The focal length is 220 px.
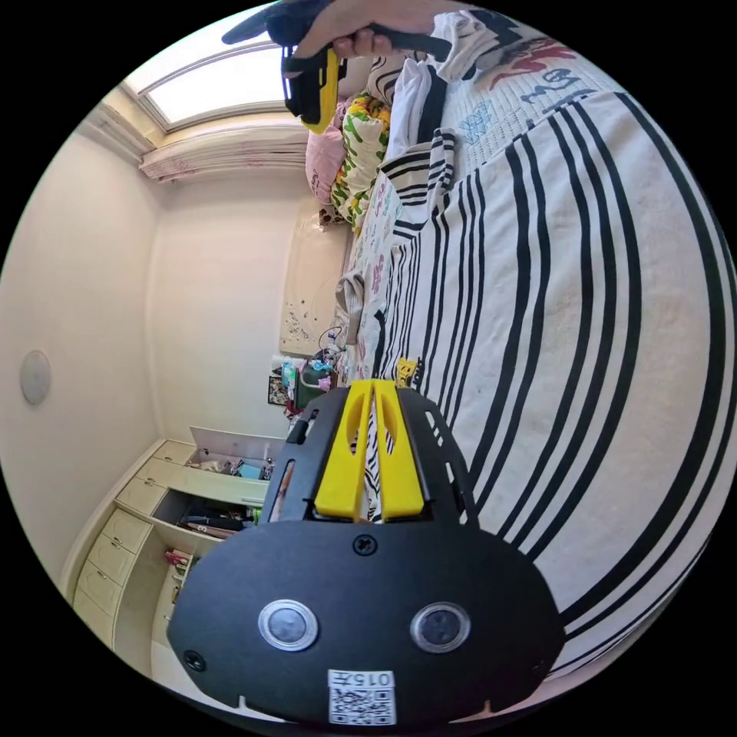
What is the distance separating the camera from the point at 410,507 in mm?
61

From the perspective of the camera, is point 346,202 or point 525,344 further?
point 346,202

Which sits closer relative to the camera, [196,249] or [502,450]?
[502,450]

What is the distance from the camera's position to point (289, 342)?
7.261 feet

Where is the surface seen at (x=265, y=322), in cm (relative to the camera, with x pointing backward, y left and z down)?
(-211.0, 117.2, -57.6)

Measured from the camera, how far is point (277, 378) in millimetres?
2337

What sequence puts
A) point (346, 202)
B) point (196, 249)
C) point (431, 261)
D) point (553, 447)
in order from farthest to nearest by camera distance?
1. point (196, 249)
2. point (346, 202)
3. point (431, 261)
4. point (553, 447)

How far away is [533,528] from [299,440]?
0.472ft

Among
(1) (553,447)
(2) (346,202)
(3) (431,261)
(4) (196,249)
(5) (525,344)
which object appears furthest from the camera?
(4) (196,249)

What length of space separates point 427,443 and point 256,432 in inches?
113.70

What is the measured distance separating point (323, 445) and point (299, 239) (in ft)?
8.09

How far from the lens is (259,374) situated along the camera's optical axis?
225.8cm

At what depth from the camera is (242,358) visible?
216.7cm

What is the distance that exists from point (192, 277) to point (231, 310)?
2.226 ft

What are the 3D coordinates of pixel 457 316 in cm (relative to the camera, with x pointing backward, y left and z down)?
(-20.6, -8.5, -6.0)

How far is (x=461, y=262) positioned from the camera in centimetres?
19.7

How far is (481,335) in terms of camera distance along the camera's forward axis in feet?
0.56

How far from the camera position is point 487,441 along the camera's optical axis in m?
0.15

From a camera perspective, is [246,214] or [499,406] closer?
[499,406]

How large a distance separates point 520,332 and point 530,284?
0.03 m

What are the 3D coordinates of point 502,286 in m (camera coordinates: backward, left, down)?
(-0.144, -0.101, -0.070)

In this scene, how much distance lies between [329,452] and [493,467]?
5.02 inches

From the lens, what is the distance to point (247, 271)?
1.91m
